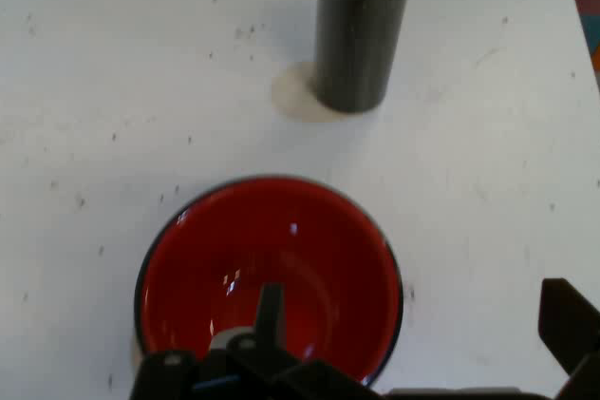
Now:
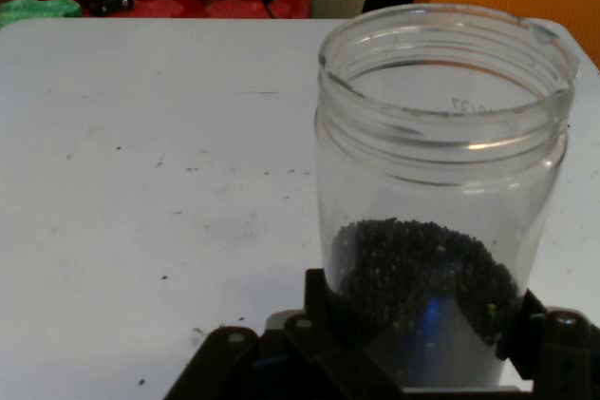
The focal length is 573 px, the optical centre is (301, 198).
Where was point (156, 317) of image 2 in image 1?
[213, 23]
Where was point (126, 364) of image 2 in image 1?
[201, 46]
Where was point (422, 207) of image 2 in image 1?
out of view
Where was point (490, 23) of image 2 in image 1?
out of view
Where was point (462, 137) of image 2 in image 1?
out of view
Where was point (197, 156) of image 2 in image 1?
out of view
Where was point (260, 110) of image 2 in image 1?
out of view
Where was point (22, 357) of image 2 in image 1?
[141, 42]
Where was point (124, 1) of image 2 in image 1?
out of view
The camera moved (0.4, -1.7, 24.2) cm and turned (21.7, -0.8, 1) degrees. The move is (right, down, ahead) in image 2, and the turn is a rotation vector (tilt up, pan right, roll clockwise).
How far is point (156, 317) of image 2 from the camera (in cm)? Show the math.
In image 1: (213, 23)
Lens distortion: small
With the camera's turn undone = (213, 23) rotated by (-21.7, 0.8, -1) degrees = (224, 247)
Parallax in y = 247 - 317 = -70 px
Pixels from centre = 247 - 198 = 49 px
Depth = (focal length * move down - pixels from centre * move ahead) / parallax = (573 * (-1.7) - 49 * 24.2) / (-70) = (-974.1 - 1185.8) / (-70) = -2159.9 / (-70) = 30.9 cm
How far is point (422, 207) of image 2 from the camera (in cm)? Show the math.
In image 1: out of view, so can't triangulate
Estimated depth ~ 12.4 cm
